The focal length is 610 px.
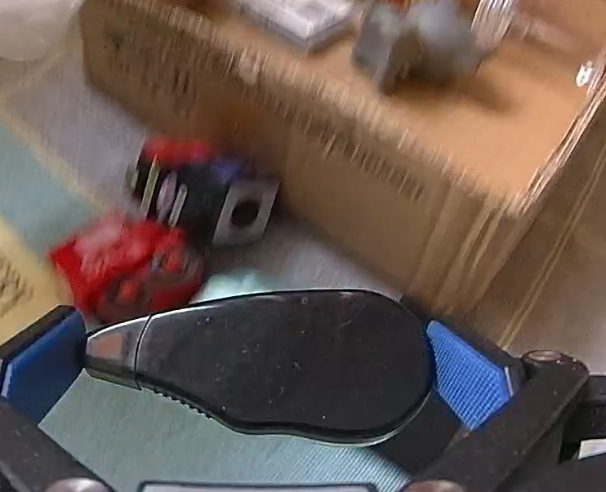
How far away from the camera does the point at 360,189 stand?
24.0 centimetres

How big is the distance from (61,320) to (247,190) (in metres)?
0.144

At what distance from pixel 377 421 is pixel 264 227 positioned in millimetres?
161

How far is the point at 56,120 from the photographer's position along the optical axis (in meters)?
0.313

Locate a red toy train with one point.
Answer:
[131, 268]

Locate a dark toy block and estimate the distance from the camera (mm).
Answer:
[213,195], 242 mm

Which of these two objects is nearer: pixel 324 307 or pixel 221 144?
pixel 324 307

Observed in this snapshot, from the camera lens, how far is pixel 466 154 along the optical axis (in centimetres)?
31.0

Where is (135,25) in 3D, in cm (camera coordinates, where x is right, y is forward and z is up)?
(-7.9, 26.8, 10.5)

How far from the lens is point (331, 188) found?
25.2 centimetres

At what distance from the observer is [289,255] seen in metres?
0.276

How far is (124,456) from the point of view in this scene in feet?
0.691

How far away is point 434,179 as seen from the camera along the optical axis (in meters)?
0.212

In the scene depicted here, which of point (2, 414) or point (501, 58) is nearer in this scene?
point (2, 414)

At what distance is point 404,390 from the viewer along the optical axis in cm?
12.4

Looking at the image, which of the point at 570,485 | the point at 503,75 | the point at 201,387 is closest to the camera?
the point at 570,485

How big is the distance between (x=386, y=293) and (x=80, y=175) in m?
0.161

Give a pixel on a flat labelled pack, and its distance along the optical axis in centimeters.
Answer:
(287, 3), 35.5 centimeters

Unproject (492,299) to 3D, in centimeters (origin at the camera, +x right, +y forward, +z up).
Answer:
(8.9, 27.6, -2.6)

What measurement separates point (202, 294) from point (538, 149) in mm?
203
